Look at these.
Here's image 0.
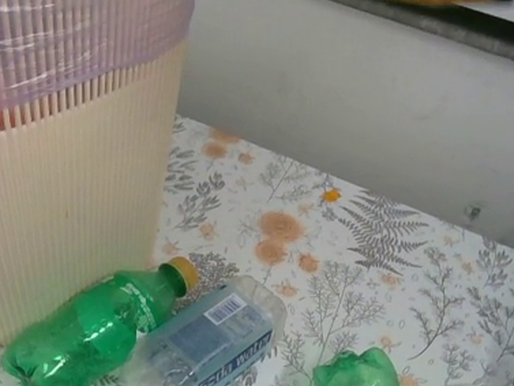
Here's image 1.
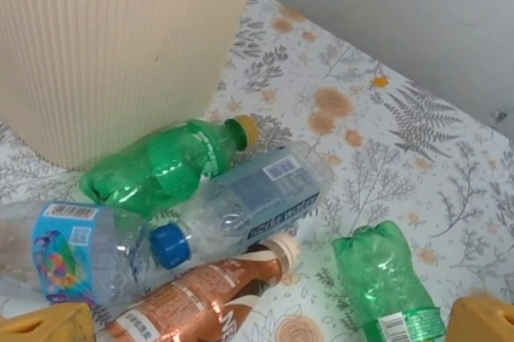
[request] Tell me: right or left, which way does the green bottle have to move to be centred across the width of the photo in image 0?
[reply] Right.
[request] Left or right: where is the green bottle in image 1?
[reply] Right.
